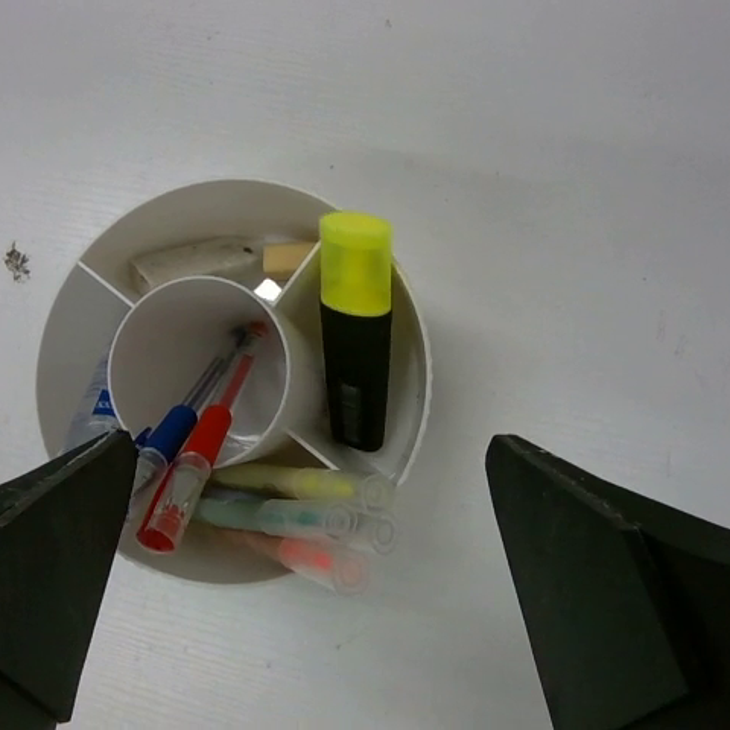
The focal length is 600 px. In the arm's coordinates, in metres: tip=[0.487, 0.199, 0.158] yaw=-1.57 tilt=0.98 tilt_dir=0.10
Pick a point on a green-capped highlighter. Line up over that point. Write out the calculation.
Green-capped highlighter: at (358, 239)
Where the gripper would land: (341, 442)
Gap right in the picture ~ 0.010 m
Gap up in the picture ~ 0.067 m
Picture right, in the arm's axes = (cos(yaw), sin(yaw)) = (cos(-1.57), sin(-1.57)) = (0.001, -1.000)
Picture up, in the arm's axes = (-sin(yaw), cos(yaw)) = (1.000, 0.001)
Move = gap right * picture right + gap up * picture up = 0.010 * (0.001, -1.000) + 0.067 * (1.000, 0.001) = (0.067, -0.010) m
New position = tip + move = (0.487, 0.199) + (0.067, -0.010) = (0.554, 0.189) m
Length of the move = sqrt(0.067**2 + (-0.010)**2) = 0.068 m
Lined up before the move (within 0.02 m)? 0.068 >= 0.02, so no
